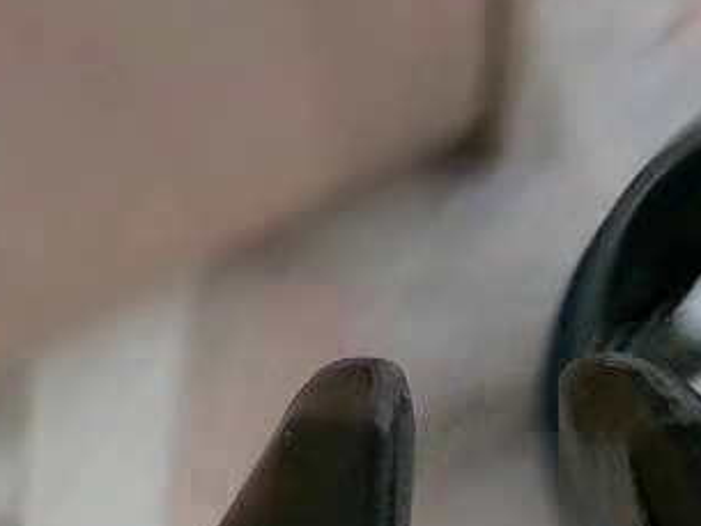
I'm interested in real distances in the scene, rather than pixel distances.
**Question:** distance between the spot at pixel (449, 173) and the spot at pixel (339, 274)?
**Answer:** 12.8 cm

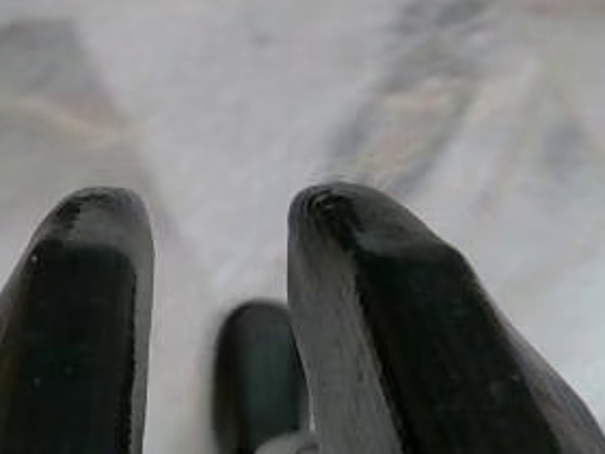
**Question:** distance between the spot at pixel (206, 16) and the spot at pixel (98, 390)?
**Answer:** 69.6 cm

